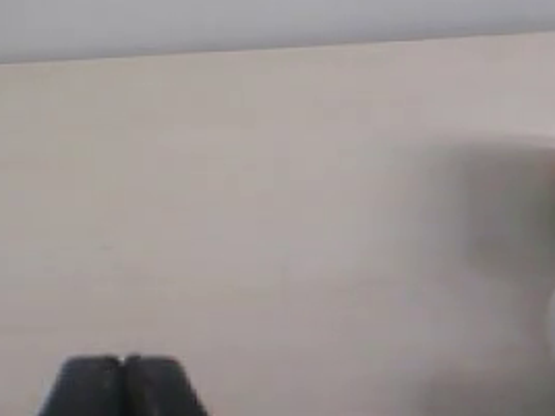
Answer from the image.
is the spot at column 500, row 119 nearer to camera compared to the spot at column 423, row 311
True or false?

false

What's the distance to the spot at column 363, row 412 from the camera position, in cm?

41.7 cm

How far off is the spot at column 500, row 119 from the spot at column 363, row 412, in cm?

28.6 cm

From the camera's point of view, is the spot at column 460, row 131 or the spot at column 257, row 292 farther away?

the spot at column 460, row 131

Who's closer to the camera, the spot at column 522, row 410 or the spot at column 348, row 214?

the spot at column 522, row 410

